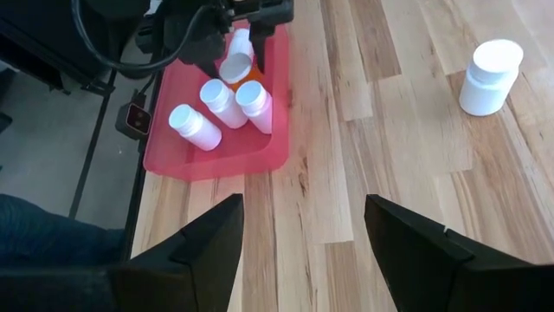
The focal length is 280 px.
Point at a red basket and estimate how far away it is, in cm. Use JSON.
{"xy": [245, 159], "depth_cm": 32.5}
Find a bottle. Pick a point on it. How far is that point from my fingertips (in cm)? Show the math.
Where the fingertips would meet: pixel (309, 203), depth ~ 10.9 cm
Bottle: pixel (493, 69), depth ~ 23.8 cm
Ahead = object depth - fingertip depth = 23.8 - 10.9 = 12.9 cm
Right of the fingertips ~ 17.1 cm
Down from the fingertips ~ -9.2 cm
Distance = sqrt(ahead**2 + right**2 + down**2) = sqrt(12.9**2 + 17.1**2 + (-9.2)**2) = 23.3 cm
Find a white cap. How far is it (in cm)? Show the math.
Position in the image: (235, 68)
Opposite edges: (223, 79), (247, 56)
Apparent size = sqrt((247 - 223)**2 + (79 - 56)**2) = 33 px
Physical size ~ 4.4 cm
Depth = focal length * physical size / apparent size = 280 * 4.4 / 33 = 37.3 cm
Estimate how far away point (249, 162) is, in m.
0.334
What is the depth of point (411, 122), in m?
0.320
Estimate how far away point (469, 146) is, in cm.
28.7
